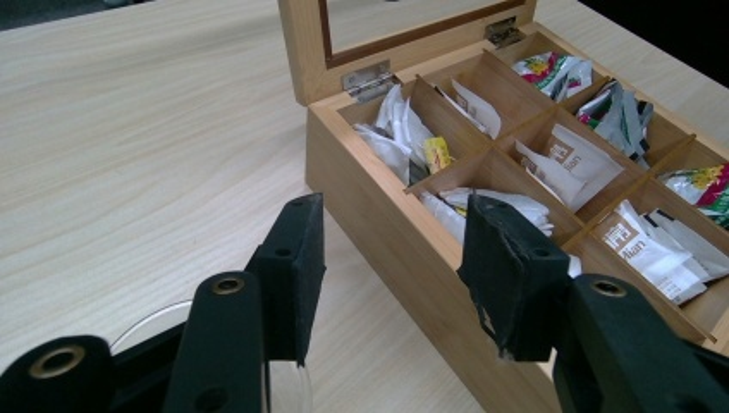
I'd like to know the distance between the surface at <198, 228> and the surface at <422, 71>. Answer in a sentence.
I get 184 millimeters.
Is the surface at <422, 71> less than 200 millimeters out from the lens?
nope
closer one? the surface at <160, 38> / the surface at <406, 33>
Answer in a sentence.
The surface at <406, 33> is in front.
the depth at the surface at <415, 393>? Tell me briefly.
209 millimeters from the camera.
Compute the depth of the surface at <332, 24> in camera coordinates. Tell me briefly.
About 219 millimeters from the camera.
Roughly how far is the surface at <372, 293> from the surface at <415, 393> in the actual scene? Tell me briefly.
Straight line: 62 millimeters.
Say whether the surface at <198, 228> is located less than 400 millimeters from the camera that shot this.
yep
